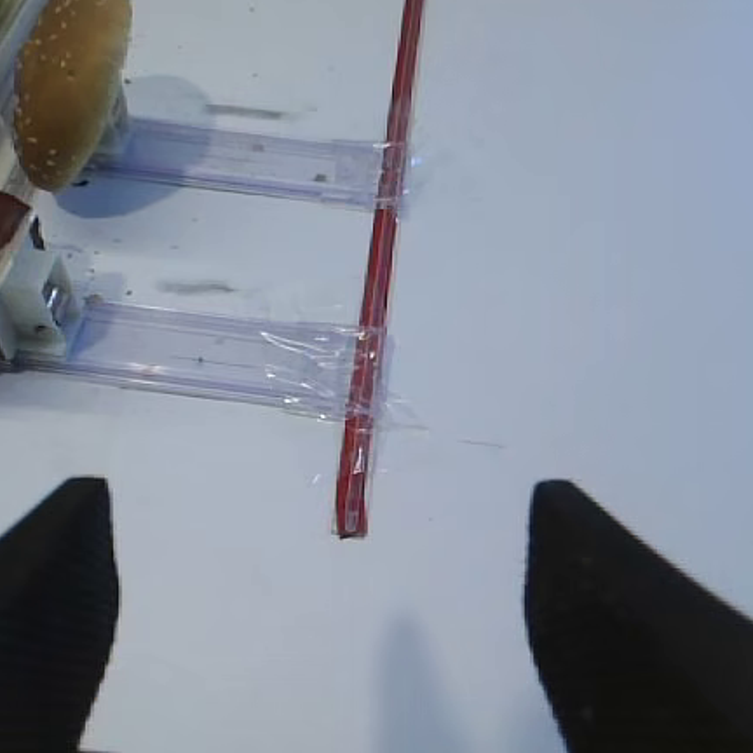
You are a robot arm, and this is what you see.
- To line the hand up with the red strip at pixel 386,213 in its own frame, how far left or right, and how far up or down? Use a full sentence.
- The alignment correction needed for the red strip at pixel 386,213 in the tool frame is 3.1 cm to the right and 2.8 cm down.
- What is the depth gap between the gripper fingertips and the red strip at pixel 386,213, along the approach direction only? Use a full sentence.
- The remaining forward travel before the fingers are even with the red strip at pixel 386,213 is 27.6 cm.
